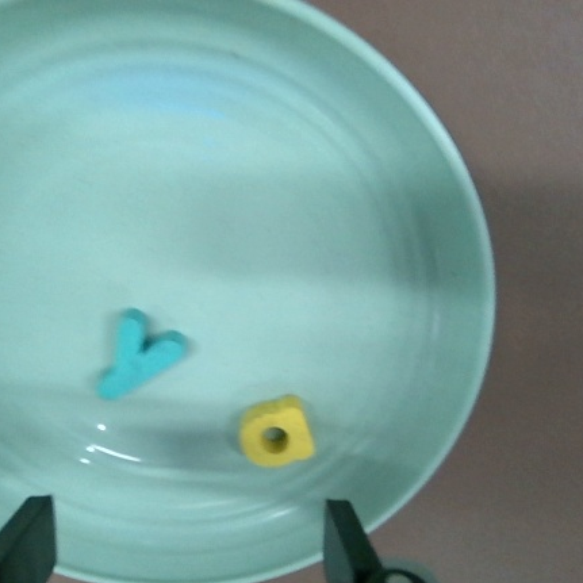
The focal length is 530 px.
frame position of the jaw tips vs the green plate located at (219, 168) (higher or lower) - Lower.
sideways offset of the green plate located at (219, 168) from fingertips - Right 0.8 centimetres.
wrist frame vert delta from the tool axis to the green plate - Up 10.6 centimetres.
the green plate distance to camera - 15.2 centimetres.
